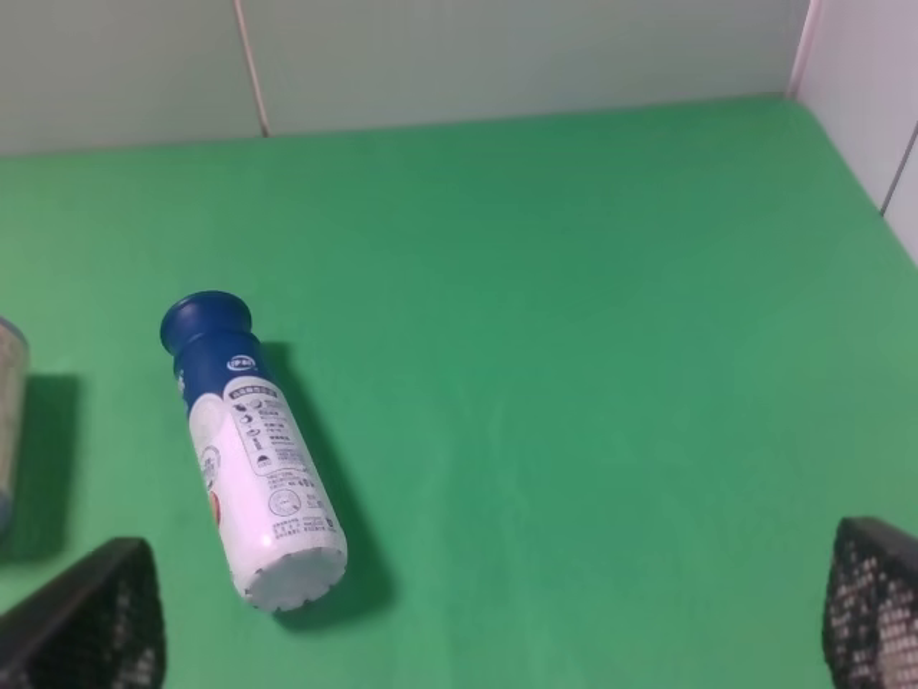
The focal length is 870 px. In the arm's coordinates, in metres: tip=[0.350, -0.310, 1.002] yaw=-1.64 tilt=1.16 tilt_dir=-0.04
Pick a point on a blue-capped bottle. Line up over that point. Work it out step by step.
Blue-capped bottle: at (254, 455)
Spot straight below the gripper: below the image
Gap right in the image ≈ -0.102 m
Gap up in the image ≈ 0.178 m
Image right, in the arm's axes = (cos(yaw), sin(yaw)) = (cos(-1.64), sin(-1.64)) = (-0.069, -0.998)
Image up, in the arm's axes = (-sin(yaw), cos(yaw)) = (0.998, -0.069)
Move = gap right * image right + gap up * image up = -0.102 * (-0.069, -0.998) + 0.178 * (0.998, -0.069) = (0.185, 0.090) m
Goal = tip + move = (0.350, -0.310) + (0.185, 0.090) = (0.535, -0.220) m
Length of the move = sqrt(0.185^2 + 0.090^2) = 0.206 m
Lined up before moving (within 0.02 m)? 0.206 >= 0.02, so no
